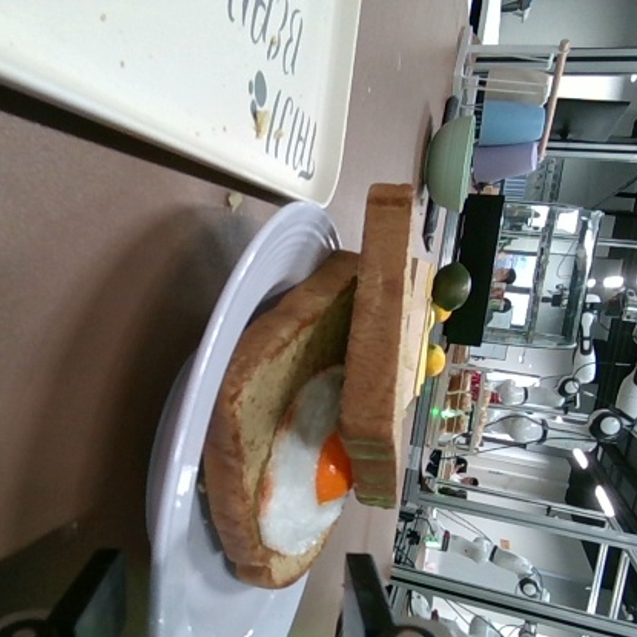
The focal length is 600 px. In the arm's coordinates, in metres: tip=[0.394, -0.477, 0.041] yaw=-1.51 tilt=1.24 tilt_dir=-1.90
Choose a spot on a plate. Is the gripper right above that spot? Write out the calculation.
Plate: pixel (178, 508)
Where the gripper would land: (179, 584)
Offset right in the image: about 0.001 m
Offset up in the image: about 0.027 m
Image right, in the arm's axes = (cos(yaw), sin(yaw)) = (cos(-1.51), sin(-1.51)) = (0.061, -0.998)
Image up, in the arm's axes = (-sin(yaw), cos(yaw)) = (0.998, 0.061)
Move = offset right * image right + offset up * image up = 0.001 * (0.061, -0.998) + 0.027 * (0.998, 0.061) = (0.027, 0.001) m
Target = tip + move = (0.394, -0.477) + (0.027, 0.001) = (0.421, -0.476) m
Length of the move = sqrt(0.027^2 + 0.001^2) = 0.027 m
Lined up (within 0.02 m)? 0.027 >= 0.02, so no
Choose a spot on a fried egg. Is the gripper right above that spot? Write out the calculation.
Fried egg: pixel (306, 476)
Where the gripper would land: (179, 584)
Offset right in the image: about 0.090 m
Offset up in the image: about -0.021 m, ignoring height (the point only appears above the landing spot because of the viewpoint)
Image right, in the arm's axes = (cos(yaw), sin(yaw)) = (cos(-1.51), sin(-1.51)) = (0.061, -0.998)
Image up, in the arm's axes = (-sin(yaw), cos(yaw)) = (0.998, 0.061)
Move = offset right * image right + offset up * image up = 0.090 * (0.061, -0.998) + (-0.021) * (0.998, 0.061) = (-0.015, -0.091) m
Target = tip + move = (0.394, -0.477) + (-0.015, -0.091) = (0.379, -0.568) m
Length of the move = sqrt((-0.015)^2 + (-0.091)^2) = 0.092 m
Lined up (within 0.02 m)? 0.092 >= 0.02, so no
